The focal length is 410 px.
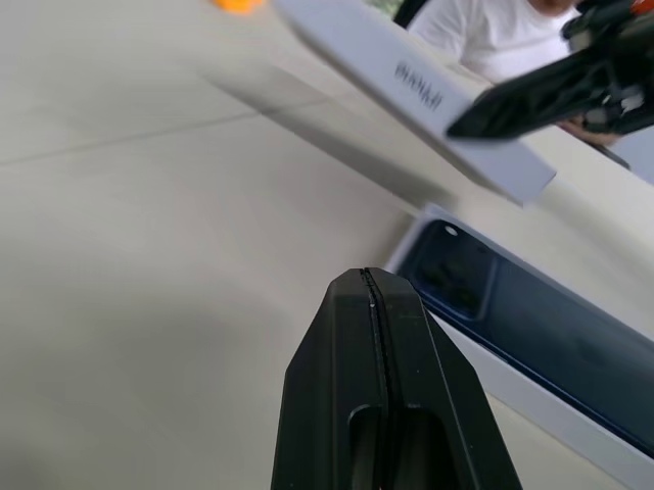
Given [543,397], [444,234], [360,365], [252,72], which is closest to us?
[360,365]

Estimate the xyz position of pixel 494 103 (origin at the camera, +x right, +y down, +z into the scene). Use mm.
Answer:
(82, -69, 194)

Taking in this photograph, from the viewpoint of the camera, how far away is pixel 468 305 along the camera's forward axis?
0.177 meters

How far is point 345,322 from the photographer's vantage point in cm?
6.8

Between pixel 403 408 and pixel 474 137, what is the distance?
17.9cm

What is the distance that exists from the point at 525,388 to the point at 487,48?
3.097ft

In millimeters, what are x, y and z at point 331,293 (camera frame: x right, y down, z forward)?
(1, 9, 77)

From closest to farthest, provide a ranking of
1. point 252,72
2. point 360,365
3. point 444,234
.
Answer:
point 360,365 < point 444,234 < point 252,72

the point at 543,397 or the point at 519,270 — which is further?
the point at 519,270

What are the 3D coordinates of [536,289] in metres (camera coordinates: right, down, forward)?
(0.111, 0.023, 0.210)

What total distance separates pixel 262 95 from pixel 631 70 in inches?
8.54

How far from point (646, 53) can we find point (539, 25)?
901 millimetres

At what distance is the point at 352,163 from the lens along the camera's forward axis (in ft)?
0.878

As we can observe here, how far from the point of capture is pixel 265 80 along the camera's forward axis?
30.9 centimetres

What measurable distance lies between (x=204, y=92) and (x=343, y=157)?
10.1cm

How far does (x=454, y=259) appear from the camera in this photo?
0.200 meters

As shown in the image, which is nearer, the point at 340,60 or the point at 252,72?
the point at 340,60

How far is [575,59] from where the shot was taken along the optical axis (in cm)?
18.2

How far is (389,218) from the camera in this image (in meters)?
0.237

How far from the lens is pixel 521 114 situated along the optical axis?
0.193 metres

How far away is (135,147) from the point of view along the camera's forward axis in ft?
0.656

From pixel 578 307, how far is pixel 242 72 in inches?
10.78
